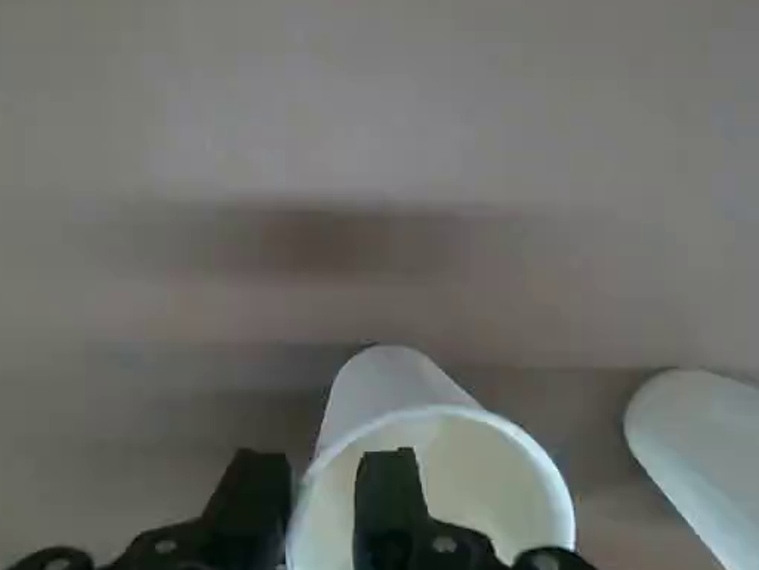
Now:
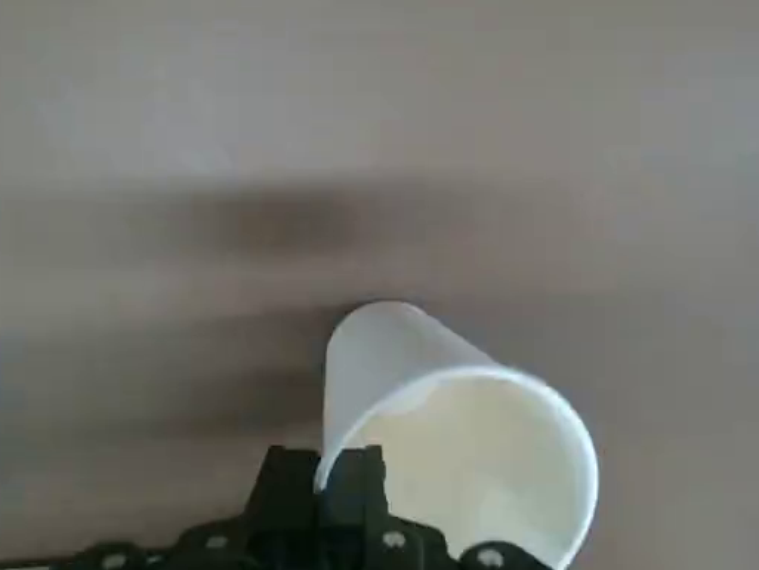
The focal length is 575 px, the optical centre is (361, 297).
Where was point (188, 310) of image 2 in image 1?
[519, 335]
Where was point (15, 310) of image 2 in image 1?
[362, 318]
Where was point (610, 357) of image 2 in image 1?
out of view
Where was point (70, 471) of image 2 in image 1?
hidden
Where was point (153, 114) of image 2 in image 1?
[522, 144]
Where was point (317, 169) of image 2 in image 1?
[665, 211]
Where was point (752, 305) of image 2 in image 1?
out of view
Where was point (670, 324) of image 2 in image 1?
out of view
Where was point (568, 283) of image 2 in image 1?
out of view
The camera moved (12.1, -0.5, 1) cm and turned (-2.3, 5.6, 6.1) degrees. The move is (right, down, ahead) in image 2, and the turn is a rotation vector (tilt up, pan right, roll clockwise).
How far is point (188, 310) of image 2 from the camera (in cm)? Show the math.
Match in image 1: (519, 335)
Lens distortion: small
Corrected for the turn = (519, 335) rotated by (2.3, -5.6, -6.1) degrees = (462, 298)
Shift in x = 462 - 188 = 274 px
Pixels from centre = 462 - 361 = 101 px
Depth = (focal length * move right - pixels from centre * move ahead) / shift = (575 * 12.1 - 101 * 1) / 274 = (6957.5 - 101) / 274 = 6856.5 / 274 = 25.0 cm
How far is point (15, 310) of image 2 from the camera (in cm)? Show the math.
Match in image 1: (362, 318)
Lens distortion: small
Corrected for the turn = (362, 318) rotated by (2.3, -5.6, -6.1) degrees = (307, 298)
Shift in x = 307 - 15 = 292 px
Pixels from centre = 307 - 361 = -54 px
Depth = (focal length * move right - pixels from centre * move ahead) / shift = (575 * 12.1 - (-54) * 1) / 292 = (6957.5 - (-54)) / 292 = 7011.5 / 292 = 24.0 cm
